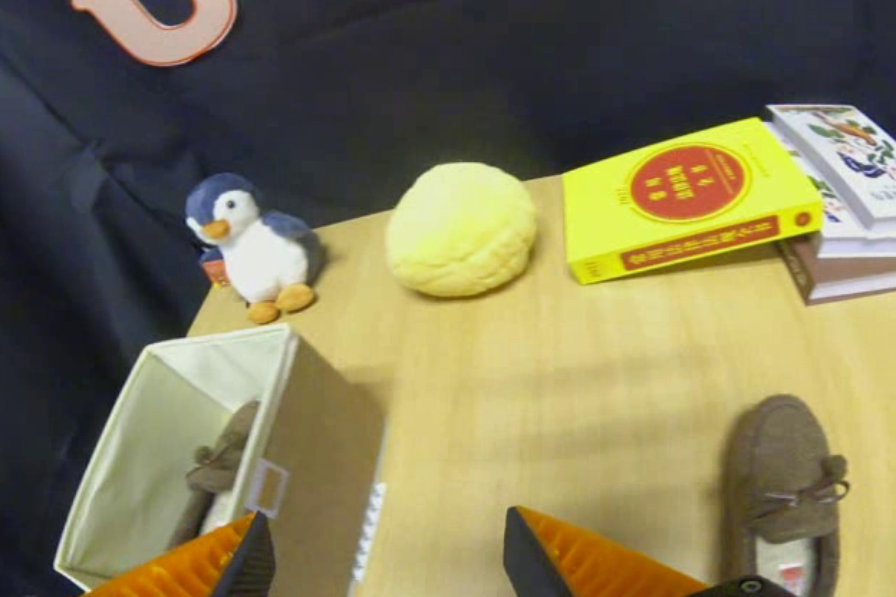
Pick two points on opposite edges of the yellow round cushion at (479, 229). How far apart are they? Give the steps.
Actual span ≈ 15.6 cm
Endpoints: (386, 229), (536, 229)
Span in the image = 536 − 386 = 150 px
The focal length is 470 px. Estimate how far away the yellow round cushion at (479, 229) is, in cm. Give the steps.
Depth = focal length × actual span / span in the image = 470 × 15.6 / 150 = 48.9 cm
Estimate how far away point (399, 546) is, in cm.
36.3
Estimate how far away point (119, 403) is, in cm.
38.1
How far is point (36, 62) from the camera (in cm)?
61.6
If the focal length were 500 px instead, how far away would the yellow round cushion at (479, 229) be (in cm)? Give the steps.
Depth = focal length × actual span / span in the image = 500 × 15.6 / 150 = 52.0 cm
